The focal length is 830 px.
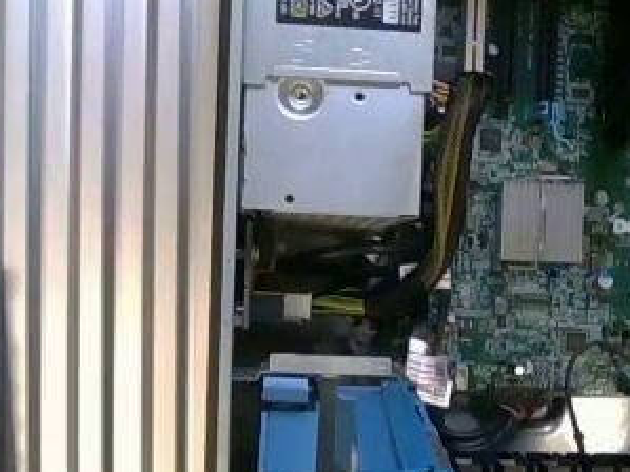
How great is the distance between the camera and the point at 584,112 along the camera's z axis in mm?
449

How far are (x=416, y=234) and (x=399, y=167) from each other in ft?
0.376

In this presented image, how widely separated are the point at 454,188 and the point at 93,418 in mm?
240

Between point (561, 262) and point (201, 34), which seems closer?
point (561, 262)

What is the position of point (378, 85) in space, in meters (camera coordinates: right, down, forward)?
(0.022, -0.052, 0.295)

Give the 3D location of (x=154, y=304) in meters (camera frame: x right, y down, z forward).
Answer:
(-0.088, 0.038, 0.461)

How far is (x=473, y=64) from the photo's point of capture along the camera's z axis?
0.433 metres

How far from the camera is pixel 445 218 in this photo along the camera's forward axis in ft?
1.198

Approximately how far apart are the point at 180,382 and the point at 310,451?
17.5 cm

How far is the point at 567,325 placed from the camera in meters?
0.445

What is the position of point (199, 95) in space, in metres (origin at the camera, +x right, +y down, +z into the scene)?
(-0.063, -0.076, 0.466)

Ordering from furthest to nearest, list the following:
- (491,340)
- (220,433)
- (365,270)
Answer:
(491,340) > (365,270) > (220,433)

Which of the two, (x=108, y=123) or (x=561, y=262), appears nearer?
(x=561, y=262)

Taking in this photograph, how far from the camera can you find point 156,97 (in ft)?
1.527

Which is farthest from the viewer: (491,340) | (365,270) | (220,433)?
(491,340)

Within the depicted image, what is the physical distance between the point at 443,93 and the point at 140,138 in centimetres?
16.8

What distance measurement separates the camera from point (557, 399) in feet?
1.457

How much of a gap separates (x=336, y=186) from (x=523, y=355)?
0.200 metres

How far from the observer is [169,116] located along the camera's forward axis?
46.5 centimetres

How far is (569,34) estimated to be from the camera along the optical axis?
451 millimetres

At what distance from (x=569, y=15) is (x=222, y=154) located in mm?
251

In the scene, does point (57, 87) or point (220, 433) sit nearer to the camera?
point (220, 433)

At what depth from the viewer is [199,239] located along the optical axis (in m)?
0.460
